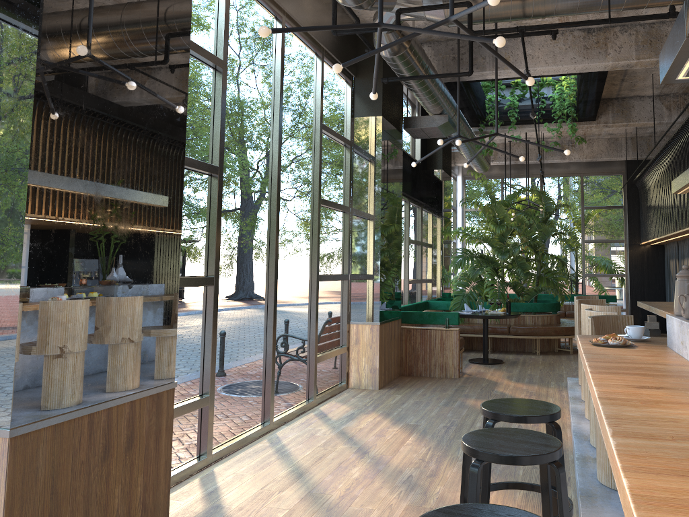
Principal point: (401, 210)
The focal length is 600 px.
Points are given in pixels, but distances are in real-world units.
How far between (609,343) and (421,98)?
5053 mm

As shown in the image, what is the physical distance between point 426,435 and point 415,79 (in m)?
3.34

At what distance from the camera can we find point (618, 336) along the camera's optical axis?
2.82 metres

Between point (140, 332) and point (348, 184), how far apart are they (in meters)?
4.40

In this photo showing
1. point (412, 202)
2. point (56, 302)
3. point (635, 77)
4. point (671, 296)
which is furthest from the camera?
point (671, 296)

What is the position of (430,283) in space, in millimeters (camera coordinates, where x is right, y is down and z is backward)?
(533, 1334, -11016)

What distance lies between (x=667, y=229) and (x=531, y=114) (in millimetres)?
5118

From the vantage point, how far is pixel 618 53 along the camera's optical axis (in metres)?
7.39

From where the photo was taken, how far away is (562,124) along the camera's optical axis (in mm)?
10707

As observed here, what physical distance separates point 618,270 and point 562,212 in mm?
1899

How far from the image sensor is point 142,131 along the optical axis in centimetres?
306

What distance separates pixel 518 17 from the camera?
16.6ft

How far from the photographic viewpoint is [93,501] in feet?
8.83

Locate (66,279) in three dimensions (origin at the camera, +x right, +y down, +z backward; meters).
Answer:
(-1.44, 0.30, -2.57)

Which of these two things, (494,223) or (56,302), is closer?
(56,302)

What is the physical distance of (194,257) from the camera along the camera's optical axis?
423cm

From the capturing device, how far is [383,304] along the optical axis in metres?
7.27

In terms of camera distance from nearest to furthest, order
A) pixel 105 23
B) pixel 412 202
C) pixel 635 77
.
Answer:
1. pixel 105 23
2. pixel 635 77
3. pixel 412 202

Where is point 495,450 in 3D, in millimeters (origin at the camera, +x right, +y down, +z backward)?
(370, 940, -2340)

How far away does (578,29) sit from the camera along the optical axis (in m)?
7.55

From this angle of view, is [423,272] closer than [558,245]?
Yes

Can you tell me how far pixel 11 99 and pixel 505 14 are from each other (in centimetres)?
375
